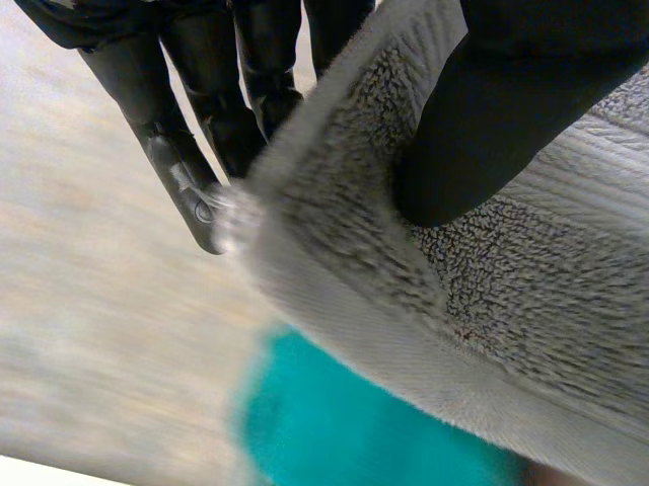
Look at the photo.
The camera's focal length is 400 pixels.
- How far off is the surface at [138, 274] from whoever took this picture? Answer in cm.
- ~52.9 cm.
- How far does the surface at [124, 465] lie from the point of view of this shot? Answer in cm.
- ~54.3 cm.
- Judging from the image, how far is the surface at [76, 463] from the surface at [138, 274]? Answer in cm.
- ~26.2 cm.
- How distant is the surface at [85, 234] from the surface at [124, 465]? Answer in cm.
- ~32.1 cm.
- Camera distance of the surface at [66, 136]? Answer in cm.
- ~48.3 cm.
- From where this photo was taken, how far away is the surface at [76, 463]? Answer in cm.
- ~52.2 cm.
- How far is the surface at [114, 227] from me, looking through this camera? Answer in cm.
- ~51.3 cm.
